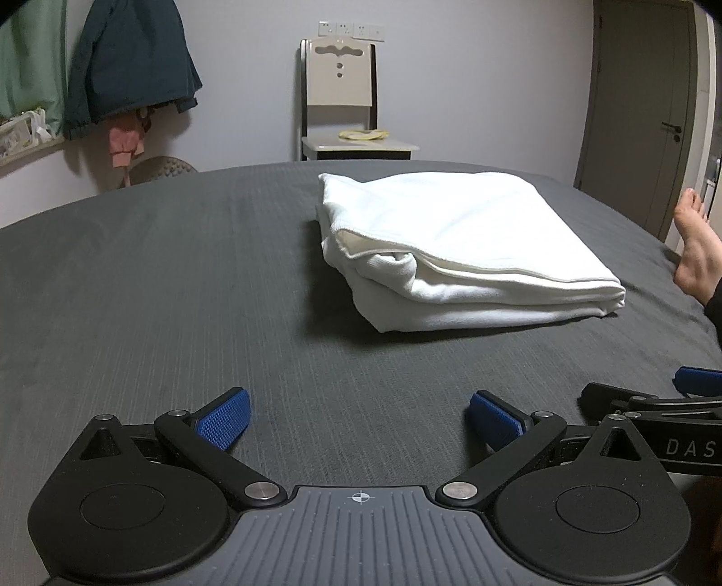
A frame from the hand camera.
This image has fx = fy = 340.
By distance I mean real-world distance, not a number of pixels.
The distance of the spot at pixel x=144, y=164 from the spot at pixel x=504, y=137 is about 2.04 meters.
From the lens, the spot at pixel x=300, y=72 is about 1.34 meters away.
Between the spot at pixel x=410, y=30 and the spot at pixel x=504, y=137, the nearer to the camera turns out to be the spot at pixel x=410, y=30.
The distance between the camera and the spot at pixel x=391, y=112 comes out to 1.56 meters.
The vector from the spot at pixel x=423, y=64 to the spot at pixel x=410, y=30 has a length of 0.21 meters.
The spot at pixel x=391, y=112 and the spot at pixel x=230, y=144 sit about 0.85 meters from each other.
